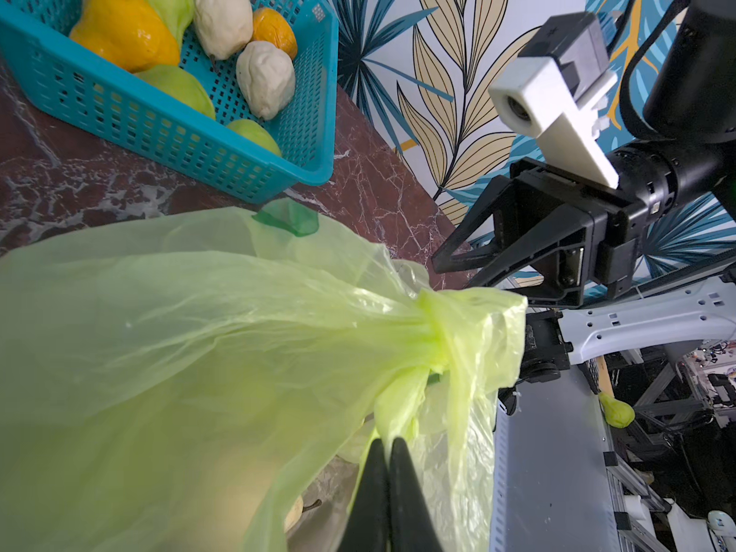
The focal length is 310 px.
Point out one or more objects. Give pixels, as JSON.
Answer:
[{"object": "pale pear", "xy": [297, 511]}, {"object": "knot", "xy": [439, 329]}]

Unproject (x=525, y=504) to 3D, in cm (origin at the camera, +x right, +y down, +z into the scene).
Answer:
(24.7, 33.4, 46.7)

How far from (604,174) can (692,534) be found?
106.2 centimetres

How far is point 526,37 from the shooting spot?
0.495 metres

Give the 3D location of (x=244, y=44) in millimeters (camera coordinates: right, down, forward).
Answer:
(-159, -281, 411)

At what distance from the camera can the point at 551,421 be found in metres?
0.619

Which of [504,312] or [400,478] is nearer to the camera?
[400,478]

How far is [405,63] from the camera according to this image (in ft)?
1.923

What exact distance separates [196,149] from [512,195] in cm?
27.2

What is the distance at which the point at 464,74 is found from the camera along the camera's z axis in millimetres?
559

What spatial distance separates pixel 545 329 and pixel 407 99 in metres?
0.483

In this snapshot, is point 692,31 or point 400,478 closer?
point 400,478

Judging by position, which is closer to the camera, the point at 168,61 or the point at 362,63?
the point at 168,61

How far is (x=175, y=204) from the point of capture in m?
0.318

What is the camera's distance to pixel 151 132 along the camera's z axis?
275 millimetres

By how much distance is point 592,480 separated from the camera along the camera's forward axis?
630 millimetres

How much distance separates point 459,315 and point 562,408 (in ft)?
2.445

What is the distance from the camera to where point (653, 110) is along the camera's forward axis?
186 millimetres
